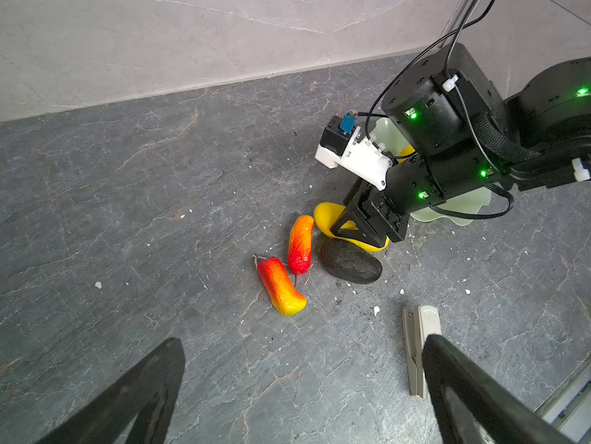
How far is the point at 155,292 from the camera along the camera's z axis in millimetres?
339

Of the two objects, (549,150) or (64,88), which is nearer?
(549,150)

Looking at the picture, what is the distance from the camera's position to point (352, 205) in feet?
0.992

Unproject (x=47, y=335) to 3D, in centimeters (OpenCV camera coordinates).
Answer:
(-29.0, 12.3, 30.7)

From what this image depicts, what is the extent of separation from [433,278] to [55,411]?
499mm

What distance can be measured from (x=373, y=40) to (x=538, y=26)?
38.8cm

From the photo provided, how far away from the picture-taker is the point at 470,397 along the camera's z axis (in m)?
0.071

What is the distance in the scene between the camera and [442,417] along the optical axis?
85mm

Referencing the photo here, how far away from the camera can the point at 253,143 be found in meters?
0.470

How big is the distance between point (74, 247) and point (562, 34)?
40.55 inches

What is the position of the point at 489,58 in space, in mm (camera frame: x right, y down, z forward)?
(545, -430, 662)

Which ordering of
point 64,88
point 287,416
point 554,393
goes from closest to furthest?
1. point 287,416
2. point 554,393
3. point 64,88

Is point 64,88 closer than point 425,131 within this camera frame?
No

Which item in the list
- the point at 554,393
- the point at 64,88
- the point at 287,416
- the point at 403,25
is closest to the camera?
the point at 287,416

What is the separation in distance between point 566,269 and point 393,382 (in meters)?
0.393

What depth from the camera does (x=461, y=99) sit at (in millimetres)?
186

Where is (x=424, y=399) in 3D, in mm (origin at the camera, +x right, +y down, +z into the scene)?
(167, 212, 320)

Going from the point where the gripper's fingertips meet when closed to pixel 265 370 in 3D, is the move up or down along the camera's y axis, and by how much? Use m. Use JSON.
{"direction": "down", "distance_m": 0.123}

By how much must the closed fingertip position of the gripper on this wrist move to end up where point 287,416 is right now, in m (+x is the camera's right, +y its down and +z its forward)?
(-0.011, 0.163, 0.203)

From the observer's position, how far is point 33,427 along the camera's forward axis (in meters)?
0.273

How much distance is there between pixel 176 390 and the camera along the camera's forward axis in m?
0.095

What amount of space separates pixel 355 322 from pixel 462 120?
265mm

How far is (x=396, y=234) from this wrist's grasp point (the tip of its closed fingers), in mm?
226

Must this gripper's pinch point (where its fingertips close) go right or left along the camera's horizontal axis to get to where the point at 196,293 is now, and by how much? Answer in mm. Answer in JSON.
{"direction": "left", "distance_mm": 135}

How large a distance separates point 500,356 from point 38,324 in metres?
0.607

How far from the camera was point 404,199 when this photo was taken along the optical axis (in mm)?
277

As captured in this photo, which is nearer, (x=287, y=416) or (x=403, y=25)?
(x=287, y=416)
